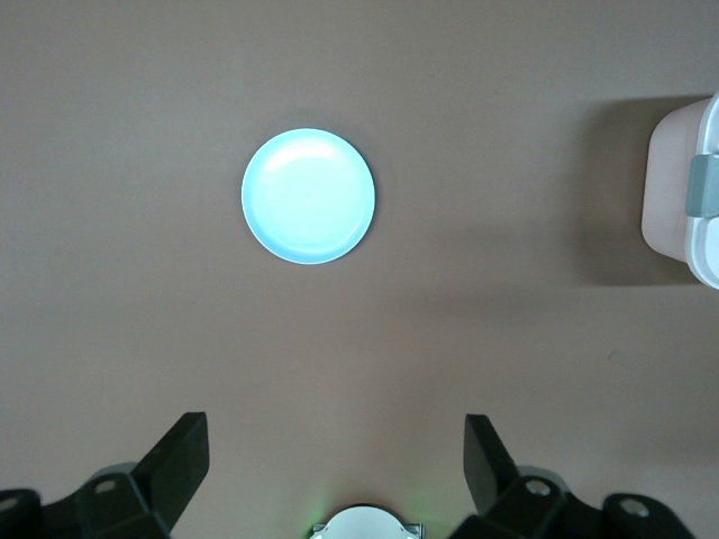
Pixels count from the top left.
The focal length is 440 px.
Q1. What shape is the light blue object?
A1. The light blue object is round.

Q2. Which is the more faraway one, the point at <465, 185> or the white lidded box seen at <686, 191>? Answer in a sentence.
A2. Of the point at <465, 185> and the white lidded box seen at <686, 191>, the more distant from the viewpoint is the point at <465, 185>.

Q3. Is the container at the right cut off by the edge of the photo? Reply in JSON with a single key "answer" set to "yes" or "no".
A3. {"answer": "yes"}

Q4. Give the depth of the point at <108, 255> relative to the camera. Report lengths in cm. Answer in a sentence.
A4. In this image, the depth of the point at <108, 255> is roughly 65.0 centimetres.

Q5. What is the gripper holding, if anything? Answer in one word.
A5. Nothing

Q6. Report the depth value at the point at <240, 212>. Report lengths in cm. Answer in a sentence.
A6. Along the camera's viewing axis, the point at <240, 212> is 62.8 centimetres out.

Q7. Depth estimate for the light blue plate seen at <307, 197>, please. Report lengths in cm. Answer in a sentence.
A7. The photo places the light blue plate seen at <307, 197> at a depth of 61.2 centimetres.

